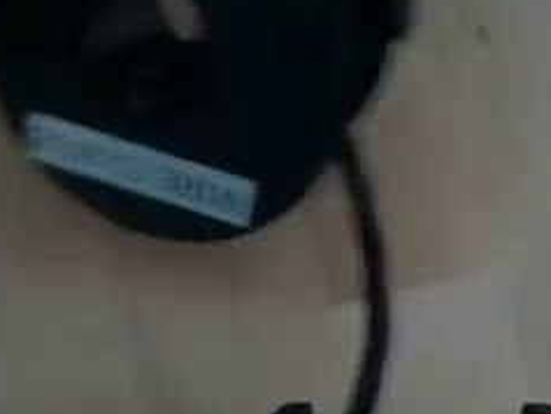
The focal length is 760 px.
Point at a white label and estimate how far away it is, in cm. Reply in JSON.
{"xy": [70, 147], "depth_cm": 13.8}
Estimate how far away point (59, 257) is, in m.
0.16
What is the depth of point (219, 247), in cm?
16.6
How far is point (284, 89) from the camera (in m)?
0.13
